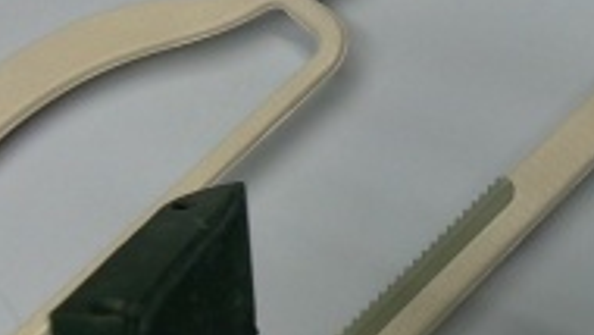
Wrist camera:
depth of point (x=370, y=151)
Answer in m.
0.158 m

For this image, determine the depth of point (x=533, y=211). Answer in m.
0.140 m

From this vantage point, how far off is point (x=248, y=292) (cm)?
9.5 cm

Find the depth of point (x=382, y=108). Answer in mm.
161 mm

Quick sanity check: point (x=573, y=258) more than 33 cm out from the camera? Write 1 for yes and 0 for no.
0

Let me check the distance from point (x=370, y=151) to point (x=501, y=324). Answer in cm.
4.9 cm

